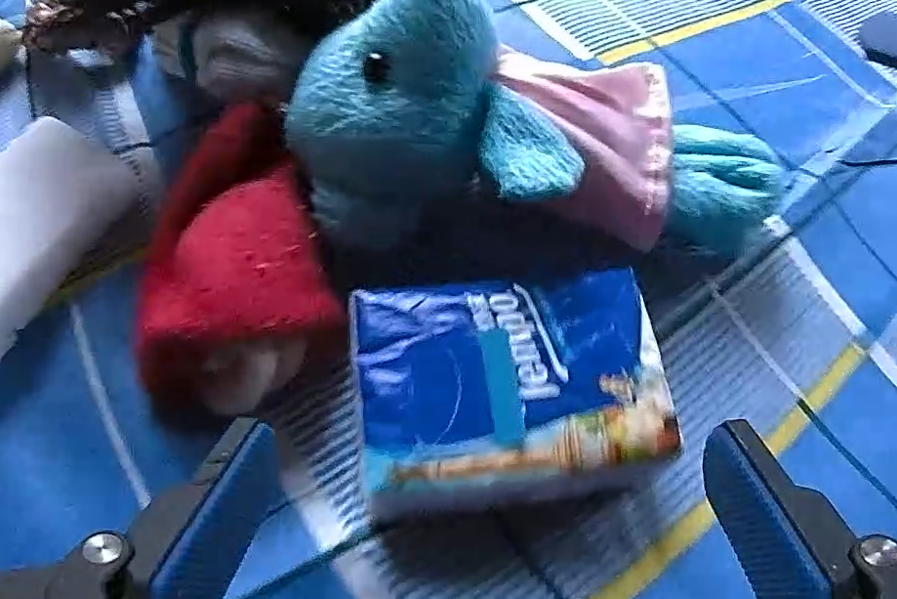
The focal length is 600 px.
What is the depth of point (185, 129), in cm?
19.2
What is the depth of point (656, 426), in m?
0.13
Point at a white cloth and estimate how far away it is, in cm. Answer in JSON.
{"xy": [9, 237], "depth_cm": 13.9}
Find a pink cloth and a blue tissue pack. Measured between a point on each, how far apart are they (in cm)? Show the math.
Pink cloth: at (617, 118), depth ≈ 15.8 cm
Blue tissue pack: at (497, 392), depth ≈ 13.1 cm
Difference across the image ≈ 7.5 cm
Depth difference = 15.8 - 13.1 = 2.7 cm
Total distance = sqrt(difference across the image^2 + depth difference^2) = sqrt(7.5^2 + 2.7^2) = 8.0 cm
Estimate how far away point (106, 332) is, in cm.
15.0
